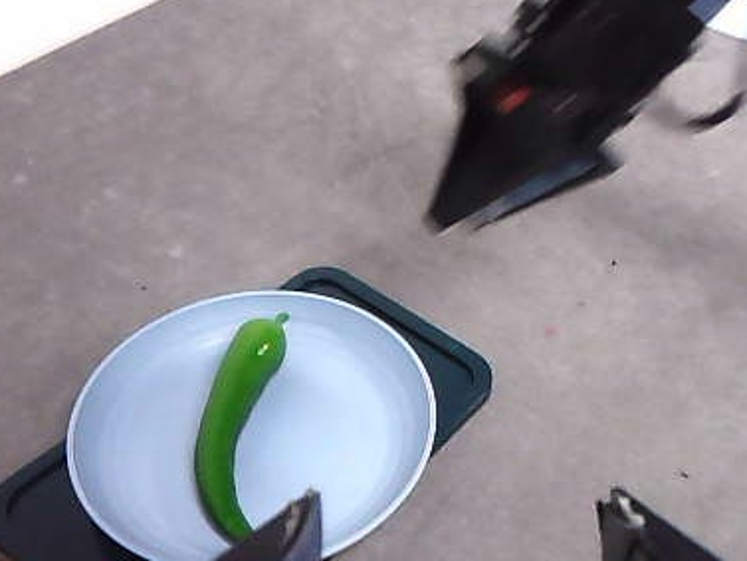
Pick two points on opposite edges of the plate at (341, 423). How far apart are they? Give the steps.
Physical size ~ 20.4 cm
Opposite edges: (68, 447), (434, 408)
Size in the image = sqrt((434 - 68)**2 + (447 - 408)**2) = 368 px
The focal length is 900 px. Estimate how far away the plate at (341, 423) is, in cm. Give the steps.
Depth = focal length * physical size / size in the image = 900 * 20.4 / 368 = 49.9 cm
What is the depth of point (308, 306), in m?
0.581
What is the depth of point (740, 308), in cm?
63.8
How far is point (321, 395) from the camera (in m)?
0.555
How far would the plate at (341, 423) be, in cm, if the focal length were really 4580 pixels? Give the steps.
Depth = focal length * physical size / size in the image = 4580 * 20.4 / 368 = 253.9 cm
